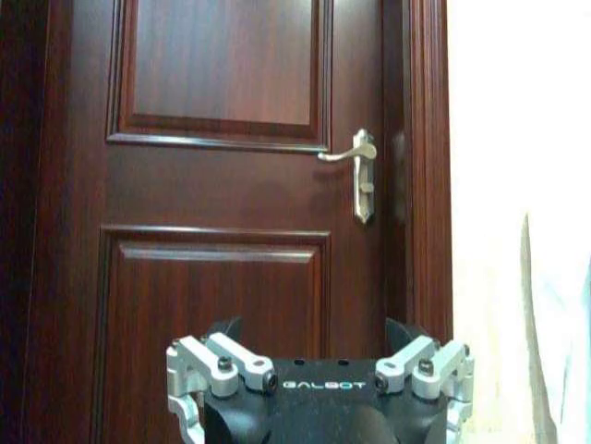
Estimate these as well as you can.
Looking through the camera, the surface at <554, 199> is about 21.9 inches away.
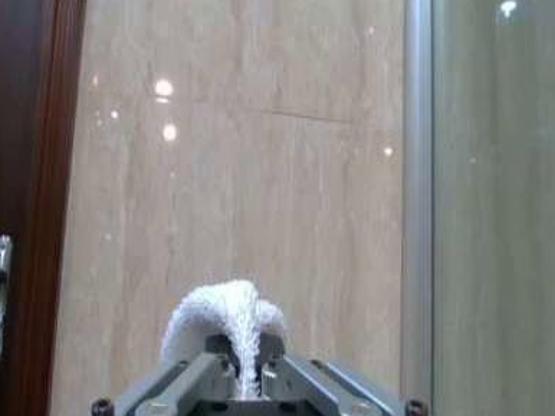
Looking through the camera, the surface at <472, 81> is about 29.9 inches away.
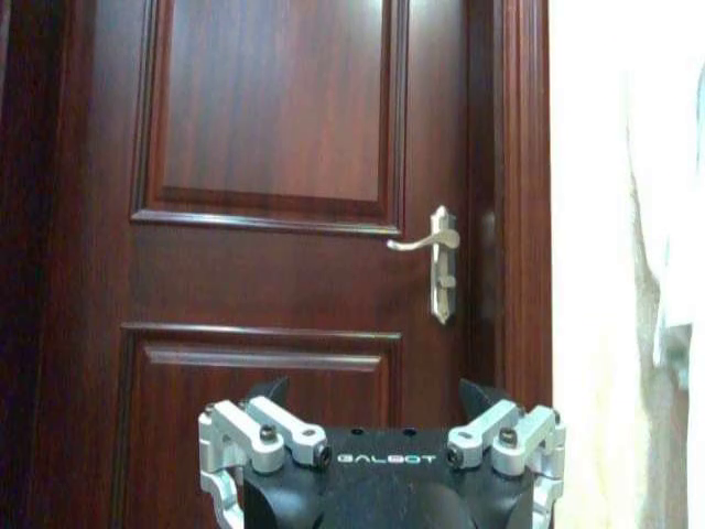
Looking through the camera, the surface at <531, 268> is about 19.8 inches away.
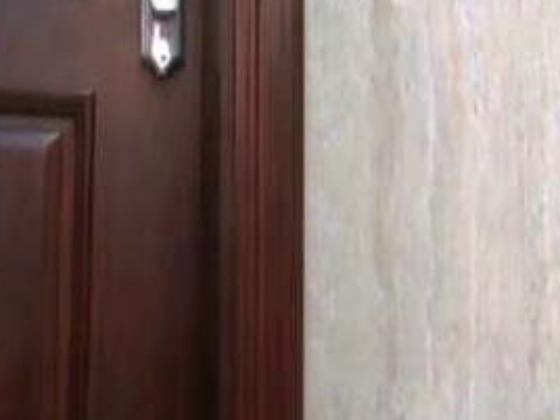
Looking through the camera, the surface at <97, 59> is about 27.2 inches away.
